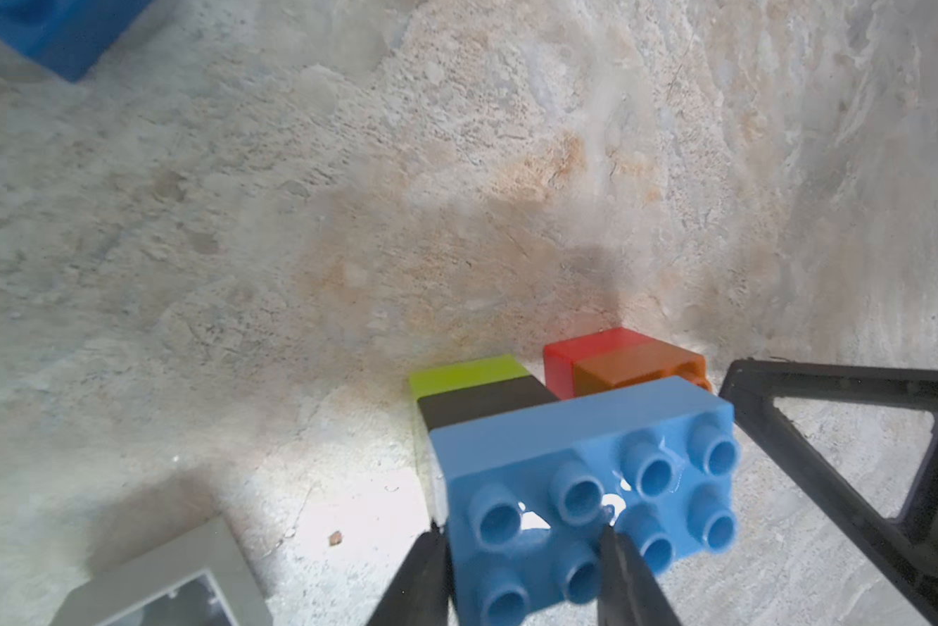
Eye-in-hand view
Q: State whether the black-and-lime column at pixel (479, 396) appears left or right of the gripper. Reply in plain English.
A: Left, I think.
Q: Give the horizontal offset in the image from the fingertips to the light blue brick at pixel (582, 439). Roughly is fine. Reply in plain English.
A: 0.01 meters right, more or less.
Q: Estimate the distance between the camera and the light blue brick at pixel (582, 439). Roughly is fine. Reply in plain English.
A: It's 0.09 meters away.
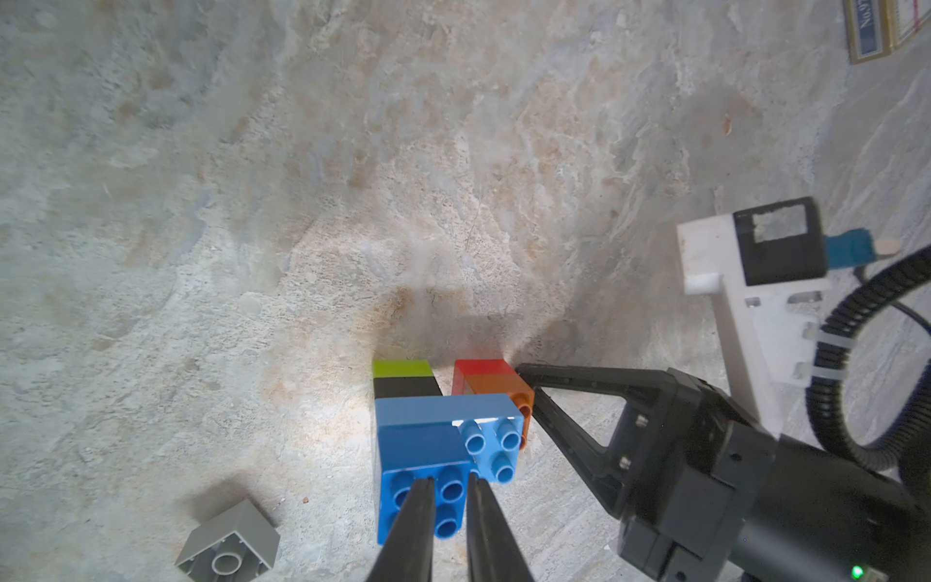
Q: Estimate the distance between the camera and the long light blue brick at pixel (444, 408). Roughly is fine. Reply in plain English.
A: It's 0.14 meters away.
